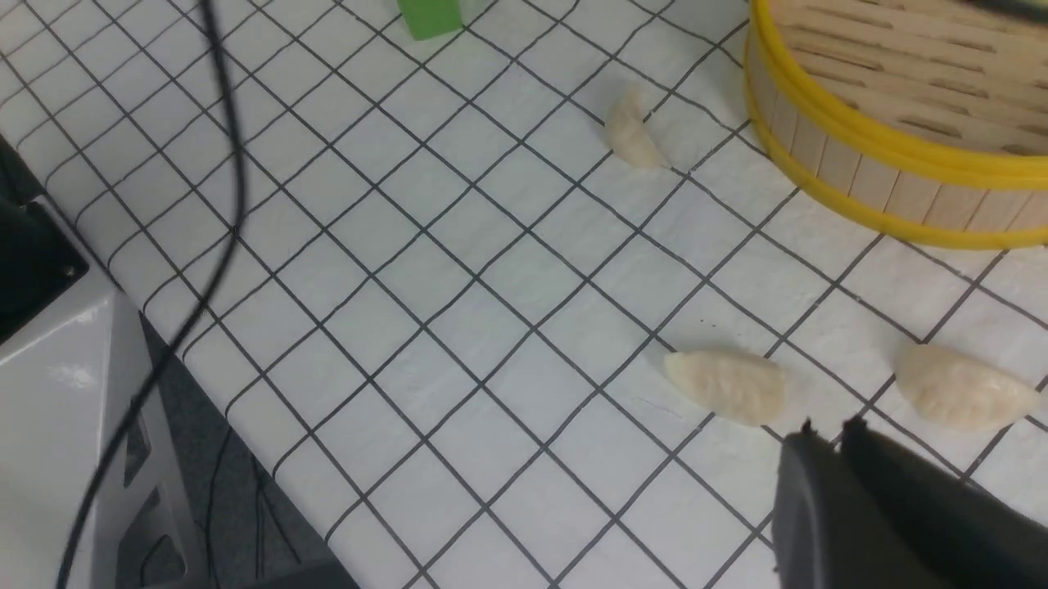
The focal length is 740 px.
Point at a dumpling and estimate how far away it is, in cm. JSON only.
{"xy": [969, 397], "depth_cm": 32.2}
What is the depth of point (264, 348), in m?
0.41
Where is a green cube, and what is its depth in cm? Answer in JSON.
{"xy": [435, 25], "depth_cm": 48.0}
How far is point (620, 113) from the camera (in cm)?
43.4
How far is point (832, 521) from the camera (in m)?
0.09
